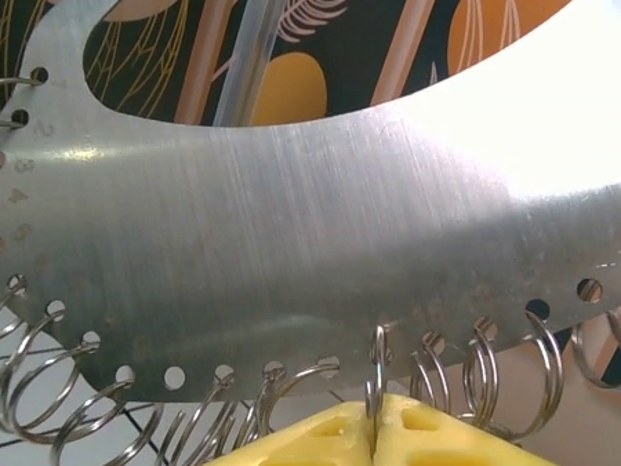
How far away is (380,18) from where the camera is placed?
705 mm

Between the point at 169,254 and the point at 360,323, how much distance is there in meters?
0.041

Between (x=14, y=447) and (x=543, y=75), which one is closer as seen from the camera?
(x=543, y=75)

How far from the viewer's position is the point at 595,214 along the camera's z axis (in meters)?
0.094

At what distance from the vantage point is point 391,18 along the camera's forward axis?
69.3 centimetres

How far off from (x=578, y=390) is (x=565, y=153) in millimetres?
521

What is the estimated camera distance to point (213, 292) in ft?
0.371

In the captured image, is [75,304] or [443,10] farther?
[443,10]

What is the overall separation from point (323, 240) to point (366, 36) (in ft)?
2.201

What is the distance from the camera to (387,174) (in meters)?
0.103

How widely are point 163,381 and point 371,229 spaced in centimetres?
5.5

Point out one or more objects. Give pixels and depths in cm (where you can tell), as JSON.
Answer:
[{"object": "painted wall", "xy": [336, 17], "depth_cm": 75.5}, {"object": "broad brushed silver metal ring", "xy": [541, 99]}]

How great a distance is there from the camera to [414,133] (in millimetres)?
102

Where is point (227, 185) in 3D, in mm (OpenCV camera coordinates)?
(-16, -9, 110)

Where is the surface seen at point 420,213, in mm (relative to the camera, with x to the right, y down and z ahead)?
(21, -4, 102)

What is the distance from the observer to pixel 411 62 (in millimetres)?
671

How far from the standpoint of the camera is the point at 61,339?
0.122 m

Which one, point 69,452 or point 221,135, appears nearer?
point 221,135
